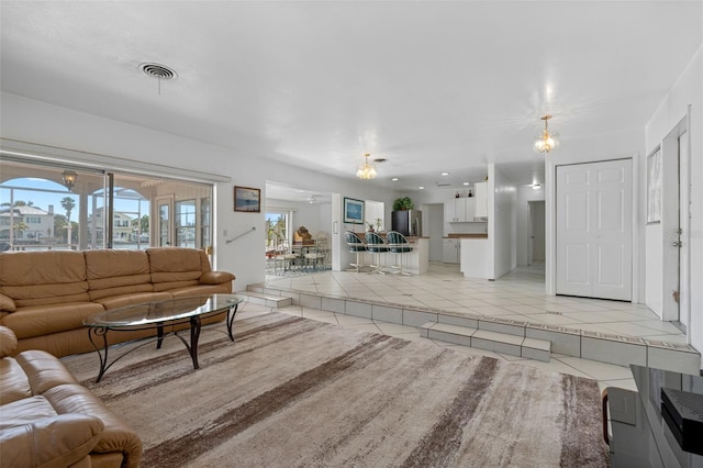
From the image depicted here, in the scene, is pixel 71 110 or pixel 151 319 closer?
pixel 151 319

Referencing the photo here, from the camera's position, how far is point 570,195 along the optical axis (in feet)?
15.5

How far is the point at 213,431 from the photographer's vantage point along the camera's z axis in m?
1.78

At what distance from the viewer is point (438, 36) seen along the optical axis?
2262mm

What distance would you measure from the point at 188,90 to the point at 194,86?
148 mm

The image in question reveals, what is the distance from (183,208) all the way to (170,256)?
4.52 ft

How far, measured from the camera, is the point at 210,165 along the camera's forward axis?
5121 millimetres

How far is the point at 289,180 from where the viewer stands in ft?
21.5

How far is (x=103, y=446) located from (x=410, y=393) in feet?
5.69

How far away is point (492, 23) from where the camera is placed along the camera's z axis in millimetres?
2119

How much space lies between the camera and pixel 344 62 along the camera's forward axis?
2.60 meters

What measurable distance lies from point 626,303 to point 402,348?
133 inches

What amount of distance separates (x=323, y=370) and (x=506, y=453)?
4.64ft

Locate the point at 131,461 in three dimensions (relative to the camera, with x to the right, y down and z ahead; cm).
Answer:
(-80, 83, 115)

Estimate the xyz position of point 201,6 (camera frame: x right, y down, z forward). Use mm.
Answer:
(-924, -1404, 1956)

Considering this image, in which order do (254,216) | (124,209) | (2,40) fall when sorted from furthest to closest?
(254,216)
(124,209)
(2,40)

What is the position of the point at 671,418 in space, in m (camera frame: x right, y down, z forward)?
(1.26, 0.72, 1.25)

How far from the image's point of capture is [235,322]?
400 cm

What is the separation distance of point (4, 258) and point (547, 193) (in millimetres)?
6657

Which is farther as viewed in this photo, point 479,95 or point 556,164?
point 556,164

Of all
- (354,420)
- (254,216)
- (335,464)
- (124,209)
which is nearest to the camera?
(335,464)

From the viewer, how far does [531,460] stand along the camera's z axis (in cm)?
154
